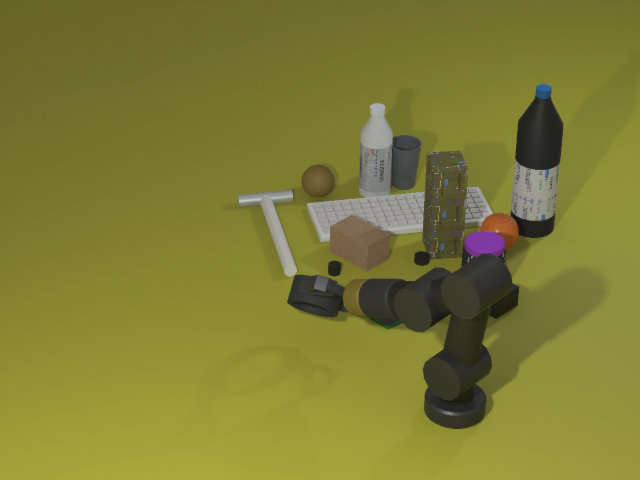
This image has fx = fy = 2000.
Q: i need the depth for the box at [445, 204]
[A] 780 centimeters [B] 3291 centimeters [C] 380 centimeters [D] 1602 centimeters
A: [C] 380 centimeters
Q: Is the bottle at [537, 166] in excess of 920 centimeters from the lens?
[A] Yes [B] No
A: [B] No
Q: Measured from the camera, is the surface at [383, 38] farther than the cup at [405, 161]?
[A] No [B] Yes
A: [B] Yes
